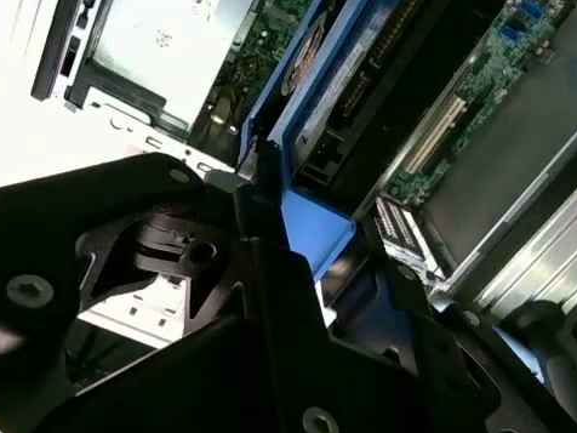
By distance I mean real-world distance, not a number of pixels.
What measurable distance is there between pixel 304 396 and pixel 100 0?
0.287 m

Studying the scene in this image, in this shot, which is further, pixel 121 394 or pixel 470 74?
pixel 470 74

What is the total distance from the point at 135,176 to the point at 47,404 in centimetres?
4.9

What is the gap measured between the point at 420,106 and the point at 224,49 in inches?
7.96

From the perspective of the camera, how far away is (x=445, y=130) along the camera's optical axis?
47.6 centimetres

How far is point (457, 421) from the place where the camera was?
7.9 centimetres

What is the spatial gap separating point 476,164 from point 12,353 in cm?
44.5

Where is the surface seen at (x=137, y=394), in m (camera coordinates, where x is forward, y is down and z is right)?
(0.063, 0.024, -0.020)

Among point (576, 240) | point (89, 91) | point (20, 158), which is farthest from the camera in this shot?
point (576, 240)

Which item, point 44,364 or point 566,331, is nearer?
point 44,364

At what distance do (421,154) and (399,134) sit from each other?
359 mm

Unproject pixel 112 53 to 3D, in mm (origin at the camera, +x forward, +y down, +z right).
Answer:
(306, -104, -113)

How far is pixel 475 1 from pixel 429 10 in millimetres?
11

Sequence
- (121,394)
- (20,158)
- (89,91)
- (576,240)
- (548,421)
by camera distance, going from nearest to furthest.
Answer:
1. (121,394)
2. (548,421)
3. (89,91)
4. (20,158)
5. (576,240)

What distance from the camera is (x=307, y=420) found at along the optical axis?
0.214ft

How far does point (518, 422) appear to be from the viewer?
3.93 inches

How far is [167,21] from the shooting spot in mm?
298

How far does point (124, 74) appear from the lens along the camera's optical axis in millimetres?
312

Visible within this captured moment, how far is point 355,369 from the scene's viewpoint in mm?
85

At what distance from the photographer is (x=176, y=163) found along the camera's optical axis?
0.110 metres

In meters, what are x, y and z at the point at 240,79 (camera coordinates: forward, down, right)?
(0.450, -0.128, -0.045)

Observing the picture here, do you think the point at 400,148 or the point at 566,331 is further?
the point at 566,331

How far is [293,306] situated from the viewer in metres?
0.084
